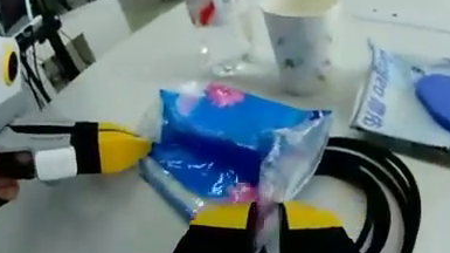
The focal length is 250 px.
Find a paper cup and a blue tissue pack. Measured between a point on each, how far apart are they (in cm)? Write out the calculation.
Paper cup: at (300, 36), depth: about 17.7 cm
Blue tissue pack: at (228, 142), depth: about 15.4 cm
Offset in the image plane: about 8.7 cm
Depth offset = 17.7 - 15.4 = 2.3 cm
Distance = sqrt(offset in the image plane^2 + depth offset^2) = sqrt(8.7^2 + 2.3^2) = 9.0 cm
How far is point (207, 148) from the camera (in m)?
0.161
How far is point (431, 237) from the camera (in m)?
0.100
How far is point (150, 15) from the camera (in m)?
3.439
